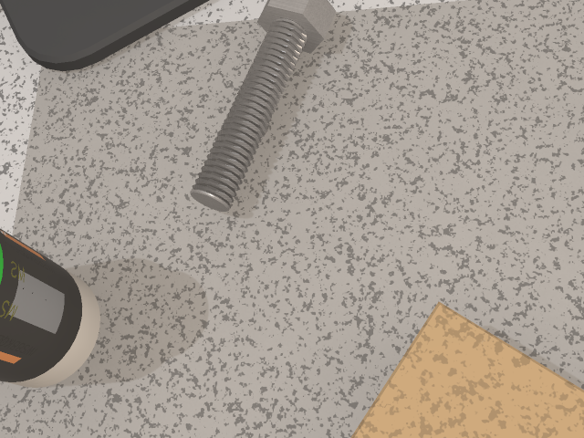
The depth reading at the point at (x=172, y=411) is 22.7 cm.
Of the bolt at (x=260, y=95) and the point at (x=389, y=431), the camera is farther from the bolt at (x=260, y=95).
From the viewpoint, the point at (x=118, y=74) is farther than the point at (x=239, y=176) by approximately 4.0 cm.
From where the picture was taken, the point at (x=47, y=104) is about 28.2 cm away.
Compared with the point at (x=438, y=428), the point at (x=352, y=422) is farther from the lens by 4.2 cm.
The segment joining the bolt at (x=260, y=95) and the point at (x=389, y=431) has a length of 12.9 cm.
